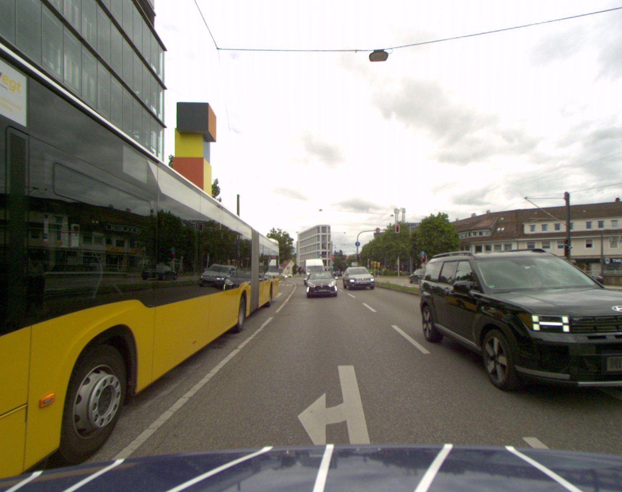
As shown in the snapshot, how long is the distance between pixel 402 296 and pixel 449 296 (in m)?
13.3

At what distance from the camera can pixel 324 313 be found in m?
13.0

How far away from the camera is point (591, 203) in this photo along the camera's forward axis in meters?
56.3

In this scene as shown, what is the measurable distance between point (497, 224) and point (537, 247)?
27.6 ft

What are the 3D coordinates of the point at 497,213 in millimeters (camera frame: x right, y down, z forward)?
(35458, -6026, 64421)

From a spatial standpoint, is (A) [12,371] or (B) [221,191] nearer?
(A) [12,371]

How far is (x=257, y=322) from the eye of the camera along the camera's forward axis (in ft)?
36.5

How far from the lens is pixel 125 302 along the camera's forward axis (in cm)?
505

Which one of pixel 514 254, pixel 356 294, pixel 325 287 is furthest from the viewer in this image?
pixel 514 254

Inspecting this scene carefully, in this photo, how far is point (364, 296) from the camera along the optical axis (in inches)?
779

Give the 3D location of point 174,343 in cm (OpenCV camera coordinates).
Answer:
(-173, 127, 453)

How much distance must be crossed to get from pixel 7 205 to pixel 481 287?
5.78 meters

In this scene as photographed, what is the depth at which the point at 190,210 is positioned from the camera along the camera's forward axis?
204 inches

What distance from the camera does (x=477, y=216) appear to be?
69.1 meters

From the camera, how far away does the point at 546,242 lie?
5530 cm

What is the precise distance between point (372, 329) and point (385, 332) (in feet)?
1.71

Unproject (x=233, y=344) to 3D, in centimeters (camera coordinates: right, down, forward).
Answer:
(-174, 229, 809)

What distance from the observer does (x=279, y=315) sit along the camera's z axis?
42.0ft

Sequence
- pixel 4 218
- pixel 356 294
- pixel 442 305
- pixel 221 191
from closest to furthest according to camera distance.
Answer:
pixel 4 218, pixel 442 305, pixel 356 294, pixel 221 191

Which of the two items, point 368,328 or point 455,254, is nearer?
point 368,328

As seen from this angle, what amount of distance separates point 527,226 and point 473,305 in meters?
62.7

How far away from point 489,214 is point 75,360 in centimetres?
7273

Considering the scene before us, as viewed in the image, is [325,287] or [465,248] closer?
[325,287]
